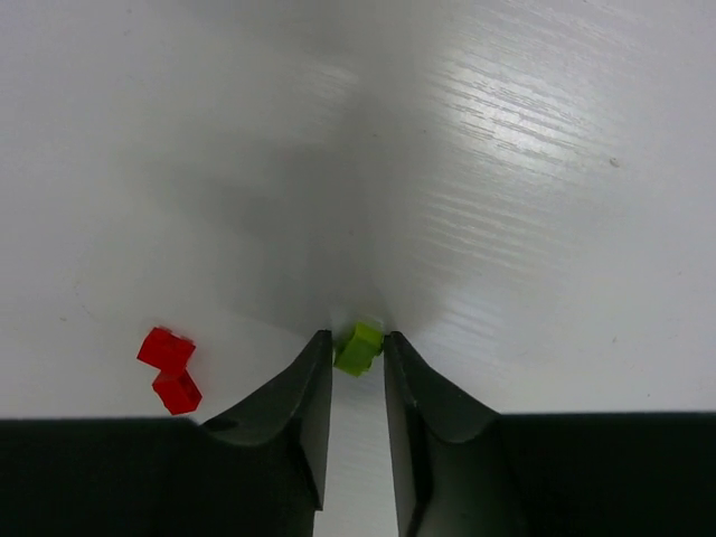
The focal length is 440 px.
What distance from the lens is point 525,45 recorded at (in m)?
0.108

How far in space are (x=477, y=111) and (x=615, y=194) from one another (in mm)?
47

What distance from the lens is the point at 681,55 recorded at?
108 millimetres

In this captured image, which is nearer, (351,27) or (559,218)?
(351,27)

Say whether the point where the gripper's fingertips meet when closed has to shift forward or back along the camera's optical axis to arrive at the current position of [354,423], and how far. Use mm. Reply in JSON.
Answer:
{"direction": "forward", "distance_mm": 19}

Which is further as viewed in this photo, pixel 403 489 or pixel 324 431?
pixel 324 431

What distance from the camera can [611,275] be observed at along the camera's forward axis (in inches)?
5.35

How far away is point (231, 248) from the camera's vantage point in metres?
0.136

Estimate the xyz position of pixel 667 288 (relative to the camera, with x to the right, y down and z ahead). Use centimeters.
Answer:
(9.5, 0.4, 13.7)

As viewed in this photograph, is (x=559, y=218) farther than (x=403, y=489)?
Yes

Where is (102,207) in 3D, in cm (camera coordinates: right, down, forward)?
(-8.0, -2.0, 13.2)

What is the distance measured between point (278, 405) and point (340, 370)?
0.242 ft

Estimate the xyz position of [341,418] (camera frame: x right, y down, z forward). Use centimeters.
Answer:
(-0.9, 5.5, 16.7)

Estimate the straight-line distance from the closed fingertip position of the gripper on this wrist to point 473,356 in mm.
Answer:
41

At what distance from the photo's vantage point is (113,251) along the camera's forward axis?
13.8cm

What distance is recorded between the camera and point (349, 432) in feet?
0.558

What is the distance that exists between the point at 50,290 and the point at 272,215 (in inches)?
3.23

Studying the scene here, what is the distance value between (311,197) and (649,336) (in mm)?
120

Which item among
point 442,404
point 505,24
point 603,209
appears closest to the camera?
point 442,404

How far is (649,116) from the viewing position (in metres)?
0.115

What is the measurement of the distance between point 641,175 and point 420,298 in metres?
0.072

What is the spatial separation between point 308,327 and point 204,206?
0.051m

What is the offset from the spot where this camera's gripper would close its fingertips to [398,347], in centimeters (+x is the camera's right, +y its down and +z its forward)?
(1.2, -0.1, -2.6)

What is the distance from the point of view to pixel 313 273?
139 mm

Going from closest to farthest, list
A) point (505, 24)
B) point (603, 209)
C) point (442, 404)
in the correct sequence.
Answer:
point (442, 404), point (505, 24), point (603, 209)

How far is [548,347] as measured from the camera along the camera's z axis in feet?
0.488

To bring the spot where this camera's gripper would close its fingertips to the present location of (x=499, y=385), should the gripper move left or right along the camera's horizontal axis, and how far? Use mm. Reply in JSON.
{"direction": "right", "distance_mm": 50}
